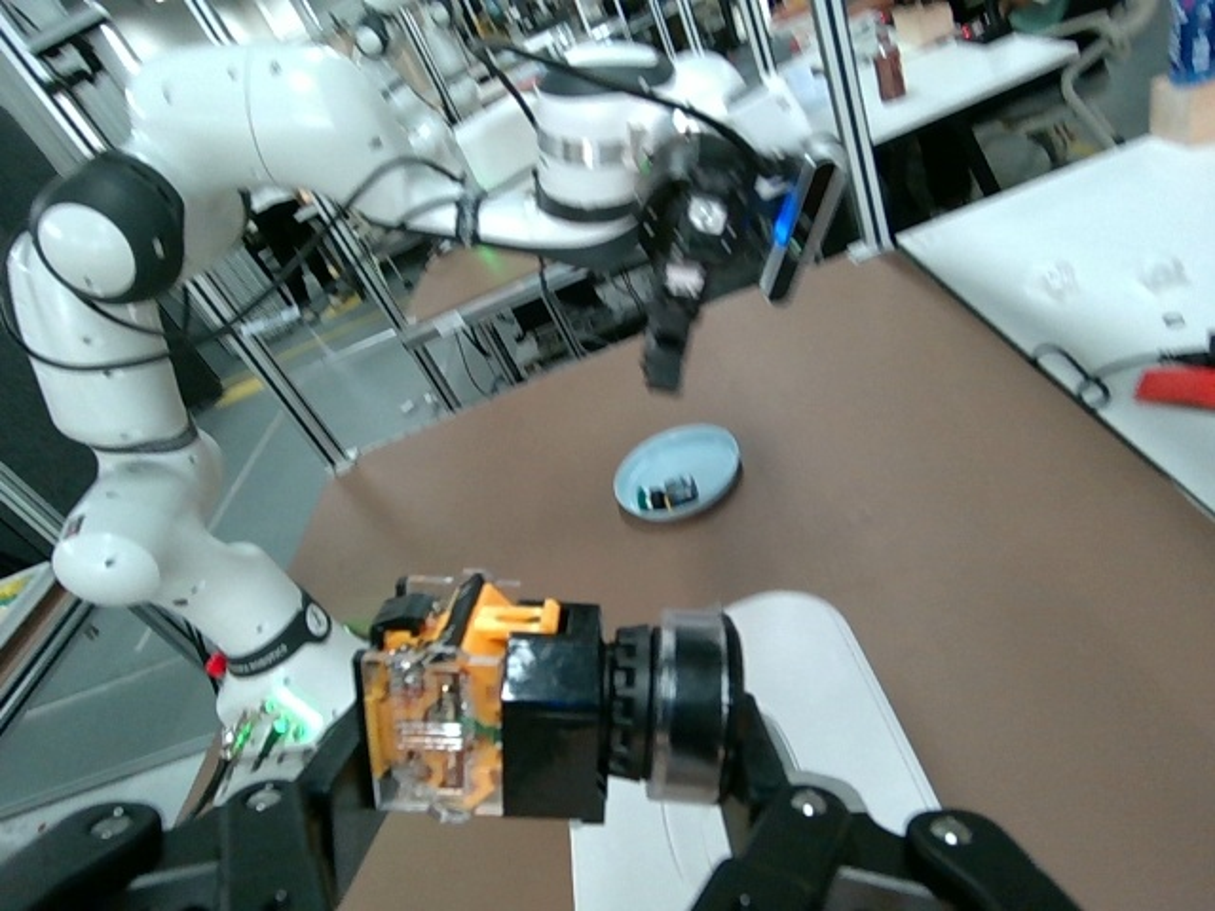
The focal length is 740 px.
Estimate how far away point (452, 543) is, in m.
1.146
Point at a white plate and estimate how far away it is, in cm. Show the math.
Position in the image: (697, 450)
Edge pixels: (616, 493), (739, 453)
Size in the image = sqrt((739 - 616)^2 + (493 - 453)^2) = 129 px
Physical size ≈ 18.2 cm
Depth = focal length * physical size / size in the image = 740 * 18.2 / 129 = 104.4 cm
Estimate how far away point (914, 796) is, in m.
0.443
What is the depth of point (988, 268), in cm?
116.1
